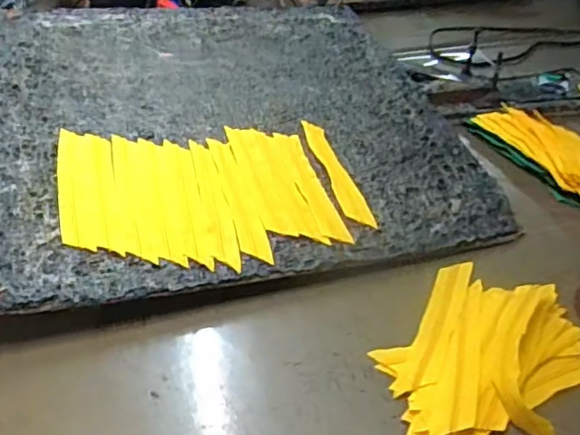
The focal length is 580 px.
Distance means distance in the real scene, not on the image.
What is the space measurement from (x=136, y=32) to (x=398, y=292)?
546 millimetres

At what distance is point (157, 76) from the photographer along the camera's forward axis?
2.526 ft

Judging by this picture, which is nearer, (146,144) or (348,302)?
(348,302)

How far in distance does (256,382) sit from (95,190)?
263 mm

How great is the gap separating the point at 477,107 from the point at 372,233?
0.356 meters

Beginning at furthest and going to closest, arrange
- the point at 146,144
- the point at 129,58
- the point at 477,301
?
the point at 129,58 > the point at 146,144 > the point at 477,301

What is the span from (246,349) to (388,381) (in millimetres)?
128

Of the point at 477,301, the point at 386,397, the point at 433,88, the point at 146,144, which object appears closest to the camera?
the point at 386,397

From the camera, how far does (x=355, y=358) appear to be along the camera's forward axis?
552 mm

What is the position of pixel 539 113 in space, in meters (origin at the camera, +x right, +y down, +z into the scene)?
(0.350, -0.151, 0.851)

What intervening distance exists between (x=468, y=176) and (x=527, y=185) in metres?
0.098

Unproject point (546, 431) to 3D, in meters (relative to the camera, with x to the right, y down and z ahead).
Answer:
(0.192, 0.160, 0.485)

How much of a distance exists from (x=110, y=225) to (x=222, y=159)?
0.512 ft

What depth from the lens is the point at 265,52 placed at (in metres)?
0.863

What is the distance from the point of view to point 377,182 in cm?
69.6

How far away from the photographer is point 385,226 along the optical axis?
65.0cm

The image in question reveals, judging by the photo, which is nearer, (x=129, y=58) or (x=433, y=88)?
(x=129, y=58)

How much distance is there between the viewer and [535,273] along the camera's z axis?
64.5cm

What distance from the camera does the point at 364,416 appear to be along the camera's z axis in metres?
0.508

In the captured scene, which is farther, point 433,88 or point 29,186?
point 433,88

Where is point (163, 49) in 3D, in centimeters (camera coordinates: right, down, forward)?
(-18.8, -24.9, 82.2)

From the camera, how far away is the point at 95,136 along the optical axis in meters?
0.663

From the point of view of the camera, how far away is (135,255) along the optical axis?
22.42 inches
